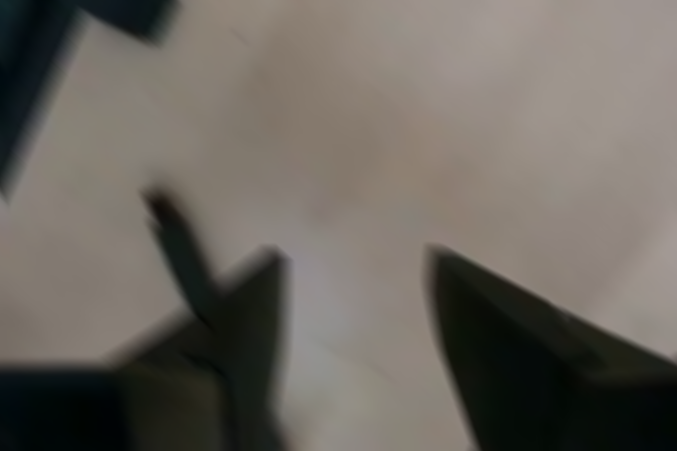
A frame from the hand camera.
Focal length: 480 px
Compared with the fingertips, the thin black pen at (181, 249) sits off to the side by 2 inches to the left.
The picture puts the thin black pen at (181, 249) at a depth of 6 inches.
